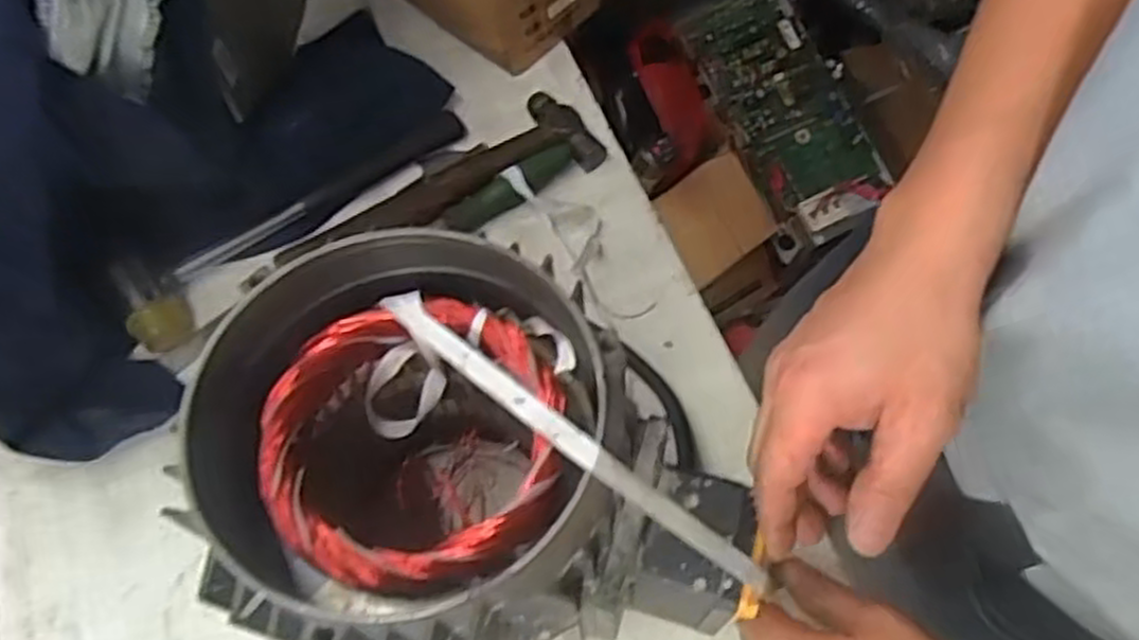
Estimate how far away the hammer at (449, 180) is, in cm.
60.1
